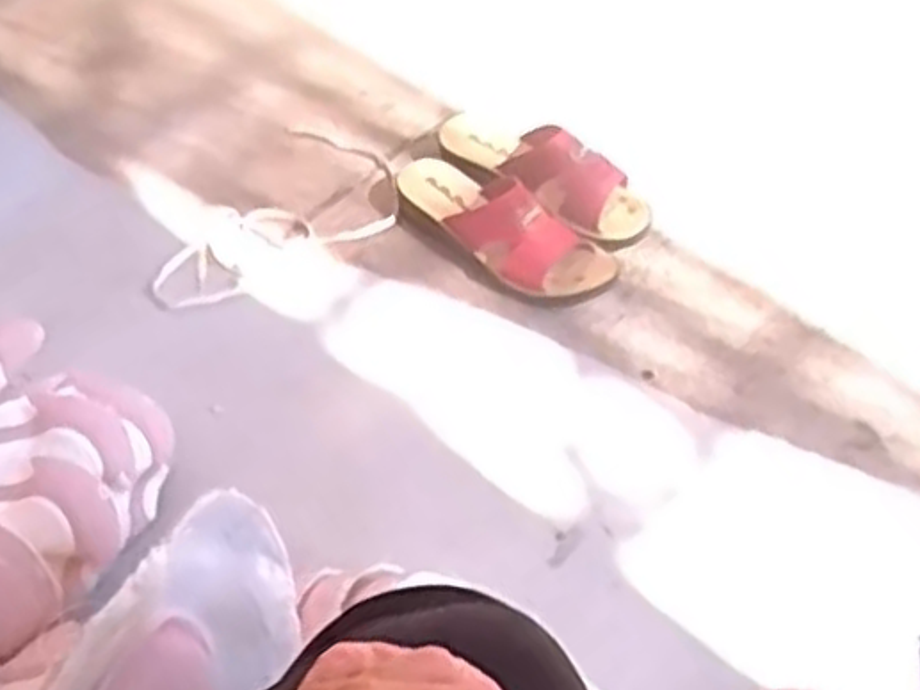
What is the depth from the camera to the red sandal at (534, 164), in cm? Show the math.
Edges: (448, 118), (651, 224)
Real span parallel to the image plane ≈ 22.0 cm
Span in pixels = √((651 - 448)² + (224 - 118)²) = 229 px
Focal length ≈ 1120 px
Distance = focal length · real span / span in pixels = 1120 · 22.0 / 229 = 107.6 cm
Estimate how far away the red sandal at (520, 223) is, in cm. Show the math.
Edges: (409, 162), (593, 296)
Real span parallel to the image plane ≈ 20.6 cm
Span in pixels = √((593 - 409)² + (296 - 162)²) = 228 px
Distance = focal length · real span / span in pixels = 1120 · 20.6 / 228 = 101.2 cm
